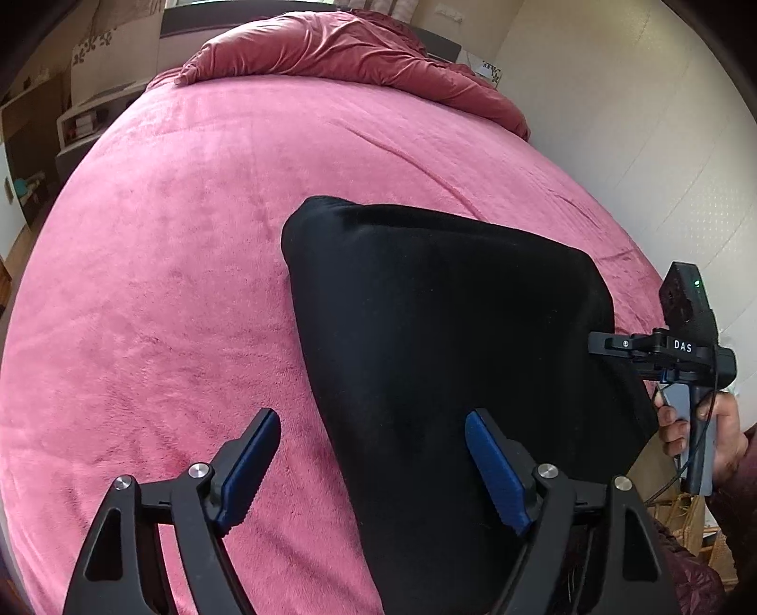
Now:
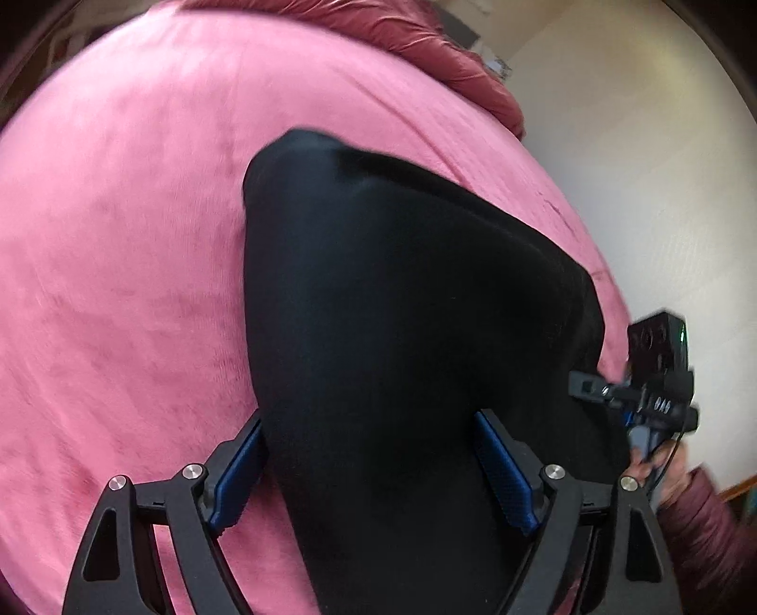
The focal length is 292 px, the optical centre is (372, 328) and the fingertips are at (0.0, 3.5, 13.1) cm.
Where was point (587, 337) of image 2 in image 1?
[594, 313]
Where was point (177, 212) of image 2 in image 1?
[236, 273]
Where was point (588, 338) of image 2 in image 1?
[596, 314]
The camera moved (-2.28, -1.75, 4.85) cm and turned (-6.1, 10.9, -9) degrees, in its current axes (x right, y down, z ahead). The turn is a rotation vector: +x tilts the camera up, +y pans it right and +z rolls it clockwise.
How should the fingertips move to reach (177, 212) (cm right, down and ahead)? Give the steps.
In image 1: (236, 273)
Lens distortion: too large to triangulate
Depth by eye ≈ 11.4 cm
Right of the camera ≈ -9.9 cm
Down from the camera ≈ -5.9 cm
From the fingertips = (right, down, depth) - fingertips = (-9.9, -5.9, 11.4) - (0.0, 3.5, 13.1) = (-9.9, -9.4, -1.7) cm
Between the fingers? no
